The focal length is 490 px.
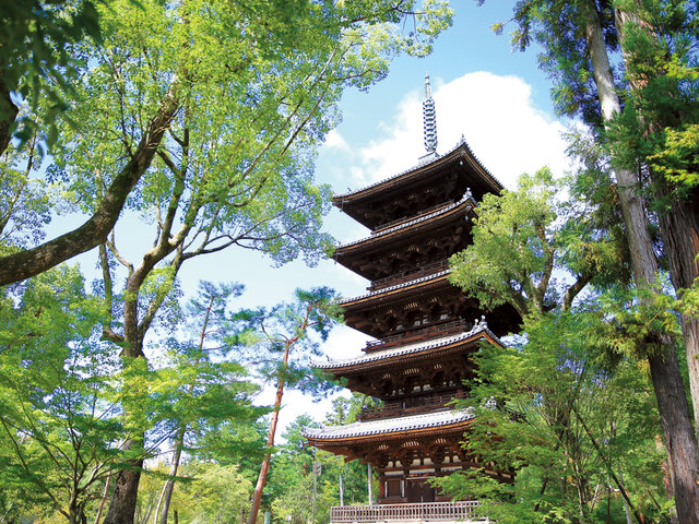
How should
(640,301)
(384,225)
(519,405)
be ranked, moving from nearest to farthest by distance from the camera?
1. (640,301)
2. (519,405)
3. (384,225)

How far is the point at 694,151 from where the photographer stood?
18.0 feet

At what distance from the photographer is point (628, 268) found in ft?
30.3

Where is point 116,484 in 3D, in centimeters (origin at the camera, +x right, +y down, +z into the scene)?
(-333, 317, 703)

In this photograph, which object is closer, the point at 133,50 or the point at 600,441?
the point at 133,50

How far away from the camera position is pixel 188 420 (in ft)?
21.6

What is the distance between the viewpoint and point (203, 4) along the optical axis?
21.5 ft

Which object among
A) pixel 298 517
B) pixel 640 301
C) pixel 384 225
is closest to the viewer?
pixel 640 301

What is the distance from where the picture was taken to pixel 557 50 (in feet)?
31.9

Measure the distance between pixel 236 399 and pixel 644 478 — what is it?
1432 centimetres

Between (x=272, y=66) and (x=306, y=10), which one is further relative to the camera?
(x=272, y=66)

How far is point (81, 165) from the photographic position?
7379mm

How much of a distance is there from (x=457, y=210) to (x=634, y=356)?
28.9 ft

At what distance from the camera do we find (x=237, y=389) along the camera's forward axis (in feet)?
38.6

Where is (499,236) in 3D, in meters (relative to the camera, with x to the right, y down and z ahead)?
(3.58, -0.61, 11.81)

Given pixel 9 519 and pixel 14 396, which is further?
pixel 9 519

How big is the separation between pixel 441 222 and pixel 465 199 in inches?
47.6

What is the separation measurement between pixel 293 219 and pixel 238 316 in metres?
9.51

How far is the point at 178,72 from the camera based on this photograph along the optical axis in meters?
6.43

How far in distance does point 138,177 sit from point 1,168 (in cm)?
790

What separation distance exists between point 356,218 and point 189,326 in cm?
766

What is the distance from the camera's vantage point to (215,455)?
297 inches

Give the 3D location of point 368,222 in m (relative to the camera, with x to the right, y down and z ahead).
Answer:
(0.75, -1.57, 19.44)
